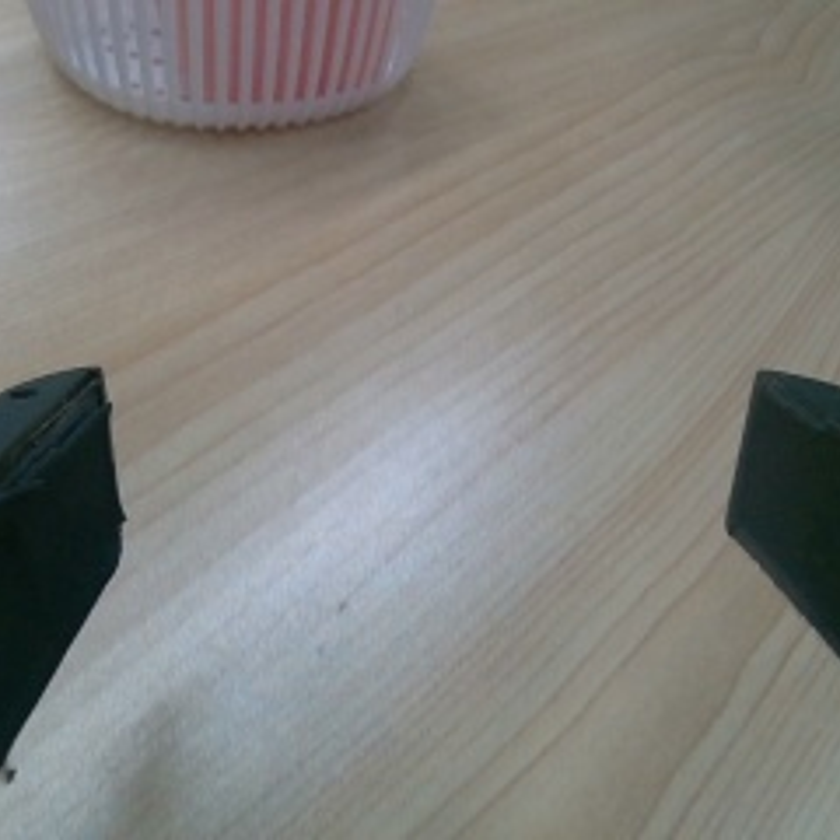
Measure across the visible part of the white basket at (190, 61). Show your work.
Physical span ≈ 10.8 cm
Edge pixels: (57, 64), (411, 64)
Apparent span = 411 - 57 = 354 px
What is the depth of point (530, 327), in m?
0.205
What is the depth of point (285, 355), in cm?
18.7
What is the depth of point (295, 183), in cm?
22.7
